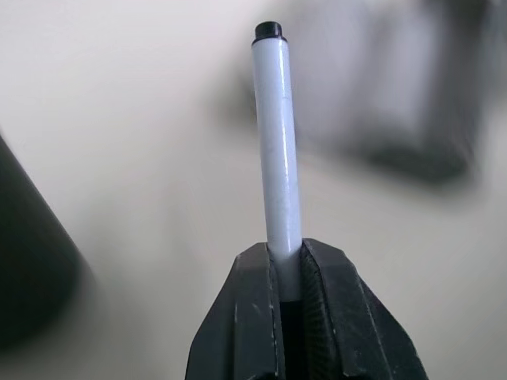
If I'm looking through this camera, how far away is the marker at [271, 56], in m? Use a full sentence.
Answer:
From the lens, the marker at [271, 56] is about 0.090 metres away.
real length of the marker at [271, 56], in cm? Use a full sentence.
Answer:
Based on the photo, the length of the marker at [271, 56] is estimated at 6.4 centimetres.
